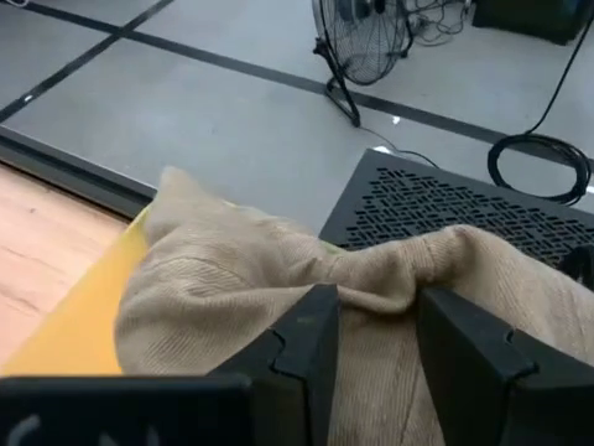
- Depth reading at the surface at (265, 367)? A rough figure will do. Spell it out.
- Six centimetres.
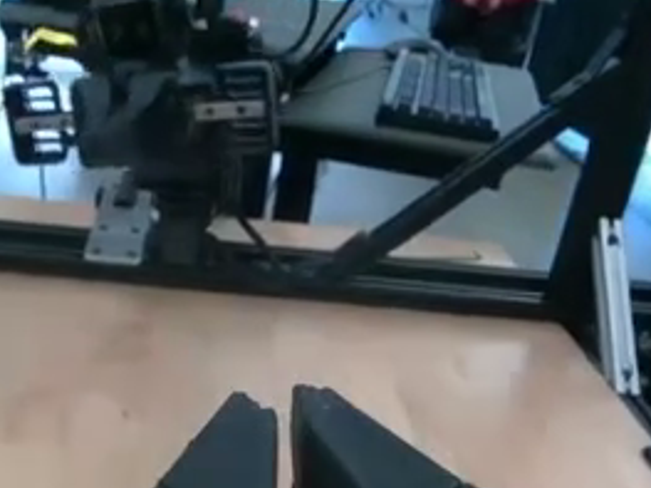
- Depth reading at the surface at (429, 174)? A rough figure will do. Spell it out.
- One hundred six centimetres.
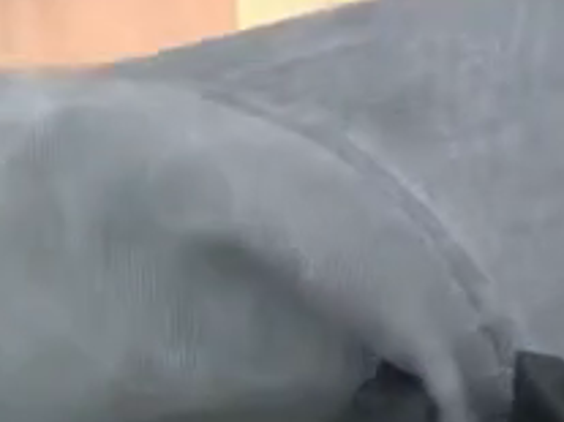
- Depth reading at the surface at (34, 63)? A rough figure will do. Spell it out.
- Twenty-five centimetres.
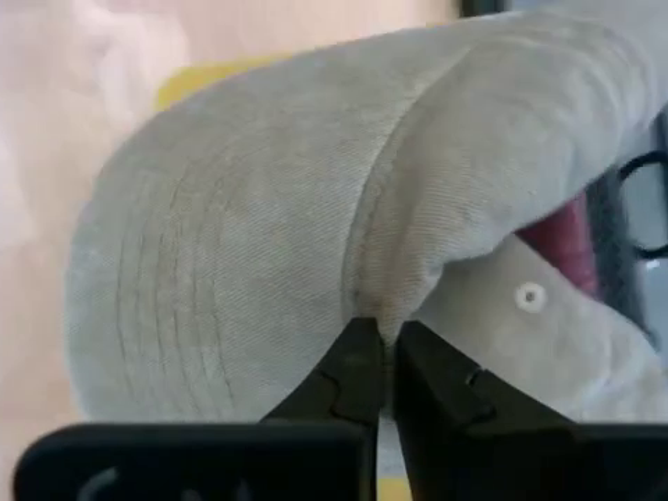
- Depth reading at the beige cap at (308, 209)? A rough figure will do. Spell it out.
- Eleven centimetres.
